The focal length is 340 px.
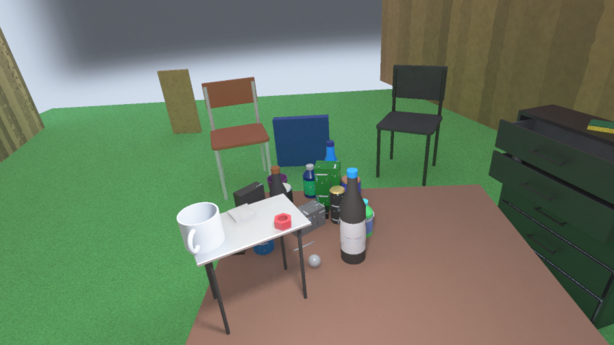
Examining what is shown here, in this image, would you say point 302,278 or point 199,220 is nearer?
point 199,220

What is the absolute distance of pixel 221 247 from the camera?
0.756m

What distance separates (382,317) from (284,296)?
0.264m

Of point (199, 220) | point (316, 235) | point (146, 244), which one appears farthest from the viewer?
point (146, 244)

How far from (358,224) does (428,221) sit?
14.32 inches

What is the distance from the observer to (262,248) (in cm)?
107.9

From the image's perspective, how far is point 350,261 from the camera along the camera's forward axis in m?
1.028

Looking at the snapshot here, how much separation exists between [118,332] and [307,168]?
1279 mm

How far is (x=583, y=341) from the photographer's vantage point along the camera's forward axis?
2.517 ft

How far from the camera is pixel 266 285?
0.982 m

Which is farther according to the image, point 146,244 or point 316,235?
point 146,244

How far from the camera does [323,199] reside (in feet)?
4.211

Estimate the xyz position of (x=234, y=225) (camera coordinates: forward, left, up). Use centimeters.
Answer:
(82.6, 17.4, -12.8)

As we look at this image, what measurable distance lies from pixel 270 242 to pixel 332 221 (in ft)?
0.819

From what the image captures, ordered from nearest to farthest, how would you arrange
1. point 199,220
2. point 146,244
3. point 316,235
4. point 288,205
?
point 199,220
point 288,205
point 316,235
point 146,244

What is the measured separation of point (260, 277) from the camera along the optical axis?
1012 mm

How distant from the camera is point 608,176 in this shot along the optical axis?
122.8 centimetres

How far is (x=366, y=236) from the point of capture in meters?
1.140

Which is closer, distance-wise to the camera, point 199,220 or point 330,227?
point 199,220

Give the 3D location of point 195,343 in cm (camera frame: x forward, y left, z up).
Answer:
(83.0, 26.9, -41.5)

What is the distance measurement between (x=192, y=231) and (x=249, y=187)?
44.7 centimetres

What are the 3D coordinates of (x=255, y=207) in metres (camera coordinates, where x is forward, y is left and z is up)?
(0.893, 0.135, -0.090)

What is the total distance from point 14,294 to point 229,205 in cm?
135.5
